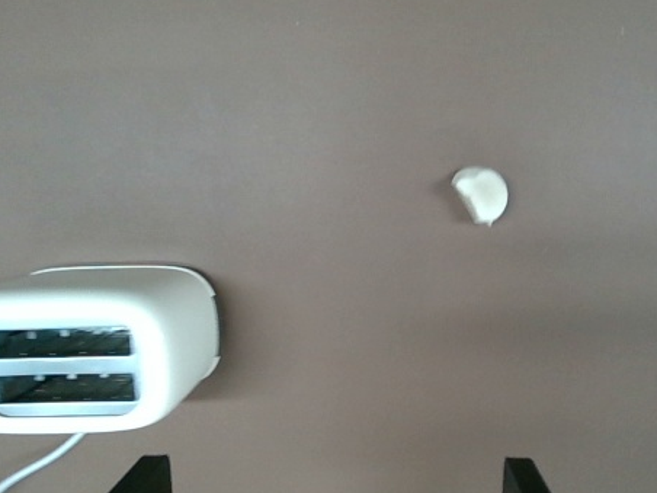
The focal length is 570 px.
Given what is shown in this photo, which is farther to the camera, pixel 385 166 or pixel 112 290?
pixel 385 166

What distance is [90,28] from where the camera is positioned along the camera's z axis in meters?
0.633

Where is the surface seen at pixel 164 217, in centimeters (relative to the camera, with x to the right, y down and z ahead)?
(-18.1, -3.2, 64.7)

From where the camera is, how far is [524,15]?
1.952 feet

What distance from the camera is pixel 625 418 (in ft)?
2.054

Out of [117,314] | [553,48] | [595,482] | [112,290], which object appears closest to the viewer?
[117,314]

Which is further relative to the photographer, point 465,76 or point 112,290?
point 465,76

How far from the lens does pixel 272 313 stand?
0.648 metres

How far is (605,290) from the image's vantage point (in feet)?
2.016

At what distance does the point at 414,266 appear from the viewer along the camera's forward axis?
630 millimetres

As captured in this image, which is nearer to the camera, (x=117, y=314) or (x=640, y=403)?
(x=117, y=314)

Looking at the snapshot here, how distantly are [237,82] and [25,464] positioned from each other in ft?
1.700

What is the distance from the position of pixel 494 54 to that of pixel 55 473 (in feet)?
2.309

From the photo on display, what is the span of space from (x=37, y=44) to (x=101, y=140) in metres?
0.119

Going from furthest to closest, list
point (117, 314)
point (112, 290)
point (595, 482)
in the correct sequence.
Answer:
point (595, 482), point (112, 290), point (117, 314)

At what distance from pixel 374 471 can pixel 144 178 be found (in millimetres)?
429

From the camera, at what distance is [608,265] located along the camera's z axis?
0.612 meters

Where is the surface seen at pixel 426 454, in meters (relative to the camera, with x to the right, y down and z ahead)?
(0.117, 0.247, 0.649)

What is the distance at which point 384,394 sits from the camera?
0.646 m

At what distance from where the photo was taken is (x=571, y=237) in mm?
612

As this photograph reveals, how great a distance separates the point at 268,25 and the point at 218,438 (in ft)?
1.542

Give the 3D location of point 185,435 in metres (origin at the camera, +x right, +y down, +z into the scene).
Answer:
(-0.169, 0.225, 0.671)

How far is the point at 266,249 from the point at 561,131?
0.350 meters
